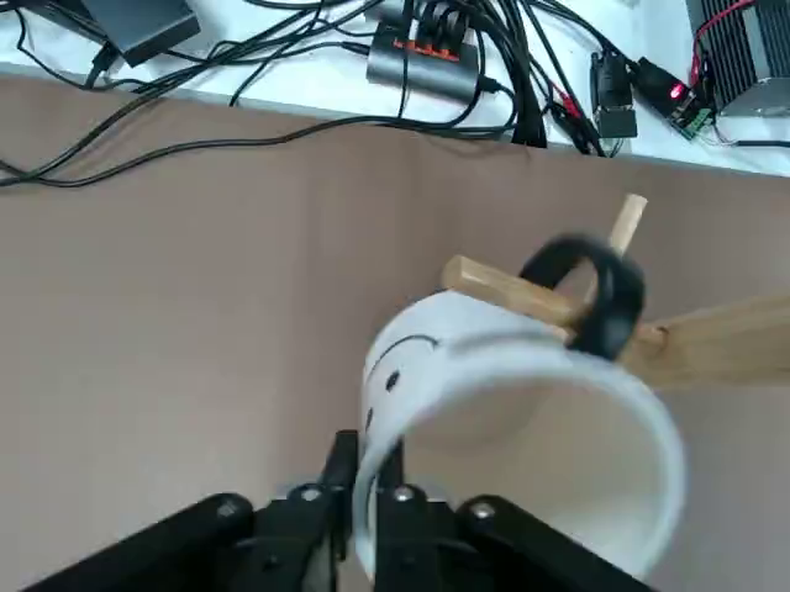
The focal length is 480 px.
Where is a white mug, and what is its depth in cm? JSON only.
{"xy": [527, 419], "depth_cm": 21.3}
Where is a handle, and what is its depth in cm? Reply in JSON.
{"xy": [605, 327], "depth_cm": 13.3}
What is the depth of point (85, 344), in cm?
34.4
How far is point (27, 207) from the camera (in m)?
0.360
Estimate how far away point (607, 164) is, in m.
0.436
